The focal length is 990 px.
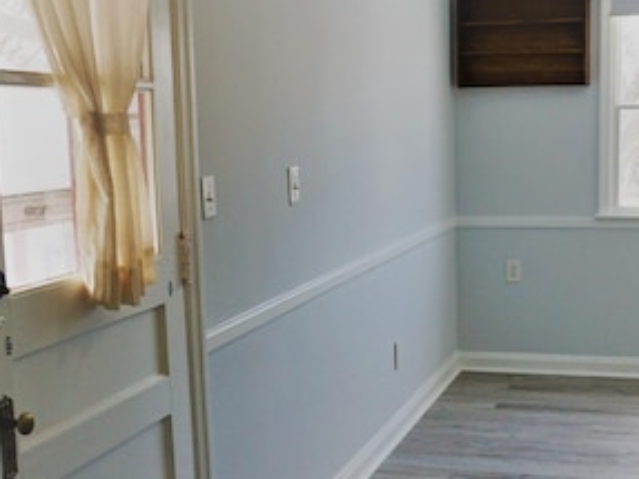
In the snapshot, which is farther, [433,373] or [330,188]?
[433,373]

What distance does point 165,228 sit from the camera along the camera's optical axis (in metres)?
2.55

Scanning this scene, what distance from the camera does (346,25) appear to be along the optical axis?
12.7 feet

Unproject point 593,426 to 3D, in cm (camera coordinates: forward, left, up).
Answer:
(463, -132, -90)

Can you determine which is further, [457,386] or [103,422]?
[457,386]

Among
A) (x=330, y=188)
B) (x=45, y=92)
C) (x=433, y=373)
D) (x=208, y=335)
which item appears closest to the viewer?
(x=45, y=92)

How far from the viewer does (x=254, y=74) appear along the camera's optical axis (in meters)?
3.03

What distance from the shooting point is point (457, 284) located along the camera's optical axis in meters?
5.75

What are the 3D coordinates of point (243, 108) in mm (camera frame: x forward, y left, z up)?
(2969, 221, 389)

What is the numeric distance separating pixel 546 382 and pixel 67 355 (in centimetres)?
379

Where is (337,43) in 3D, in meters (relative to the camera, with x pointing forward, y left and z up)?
(3.77, -0.07, 0.74)

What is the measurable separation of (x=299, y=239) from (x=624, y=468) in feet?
5.88

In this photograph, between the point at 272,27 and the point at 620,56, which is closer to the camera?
the point at 272,27

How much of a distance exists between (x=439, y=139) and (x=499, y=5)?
0.83 metres

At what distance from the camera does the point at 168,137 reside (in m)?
2.55

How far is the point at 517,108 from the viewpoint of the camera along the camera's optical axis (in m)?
5.54

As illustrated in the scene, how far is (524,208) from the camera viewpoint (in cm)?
560

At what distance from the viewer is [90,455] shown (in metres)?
2.25

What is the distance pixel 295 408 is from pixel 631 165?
2.93 metres

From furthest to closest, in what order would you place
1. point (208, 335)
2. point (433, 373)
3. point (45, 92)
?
1. point (433, 373)
2. point (208, 335)
3. point (45, 92)

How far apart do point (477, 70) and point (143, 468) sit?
364 centimetres

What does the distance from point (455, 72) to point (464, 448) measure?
2.22 meters

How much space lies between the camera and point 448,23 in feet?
17.9
